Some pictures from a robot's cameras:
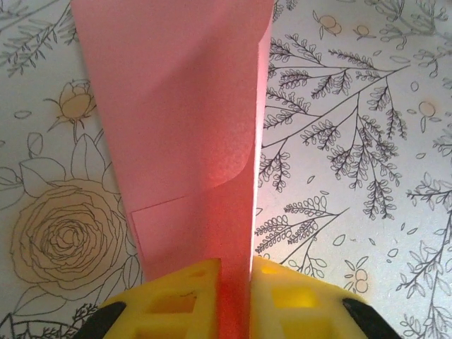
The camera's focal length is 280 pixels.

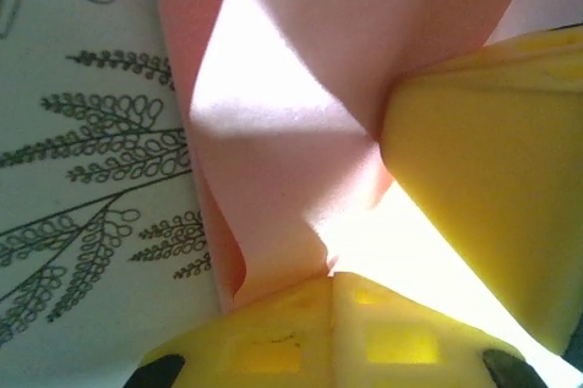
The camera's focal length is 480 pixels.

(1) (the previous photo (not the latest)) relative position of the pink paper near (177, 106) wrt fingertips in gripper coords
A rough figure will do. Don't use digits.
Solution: Left: two centimetres; up: four centimetres; forward: five centimetres.
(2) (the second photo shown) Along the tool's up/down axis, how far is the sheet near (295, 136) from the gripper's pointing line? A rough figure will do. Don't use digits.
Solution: Up: four centimetres.
